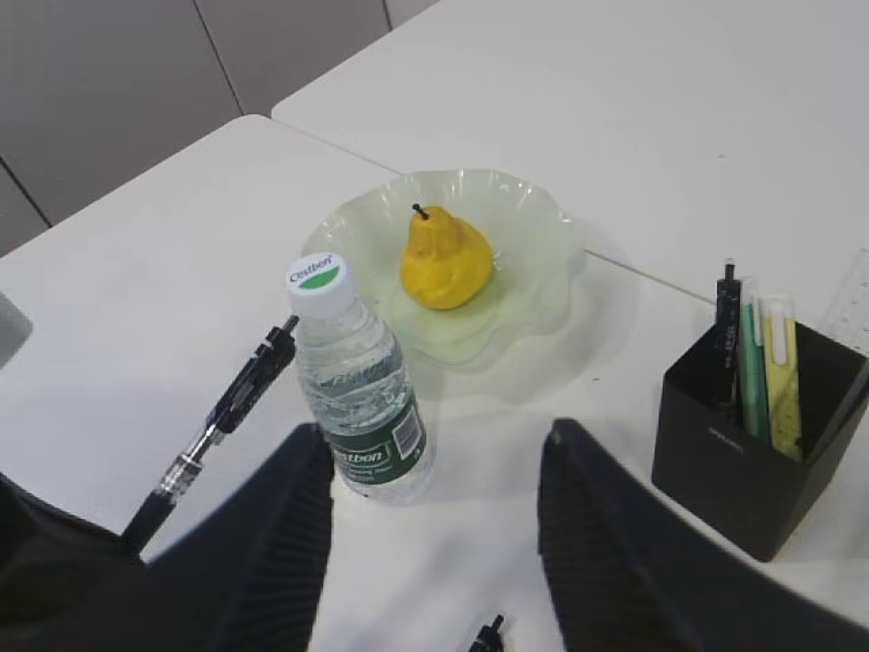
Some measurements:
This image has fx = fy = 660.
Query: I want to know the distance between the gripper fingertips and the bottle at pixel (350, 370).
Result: Roughly 22.2 cm
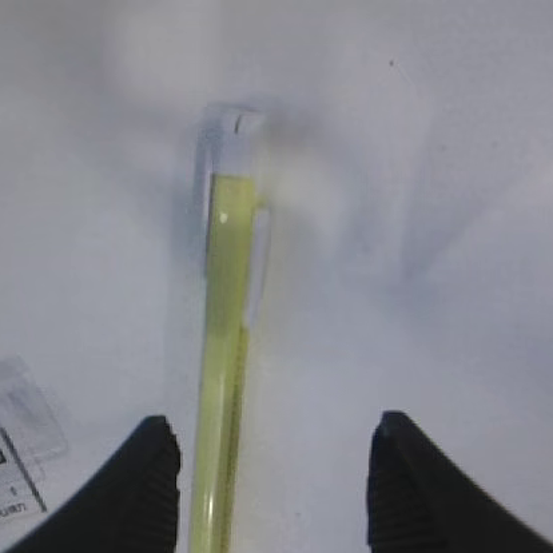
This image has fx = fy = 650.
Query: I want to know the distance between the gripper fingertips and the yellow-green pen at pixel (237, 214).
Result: Roughly 4.5 cm
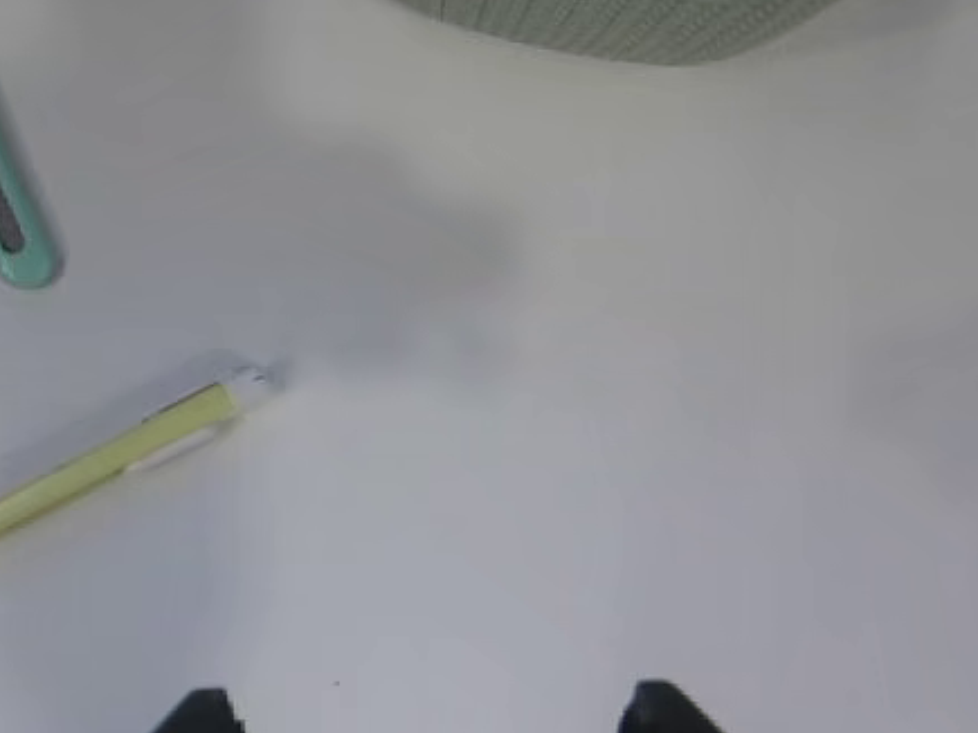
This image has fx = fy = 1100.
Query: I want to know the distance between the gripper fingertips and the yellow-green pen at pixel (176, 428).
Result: Roughly 20.2 cm
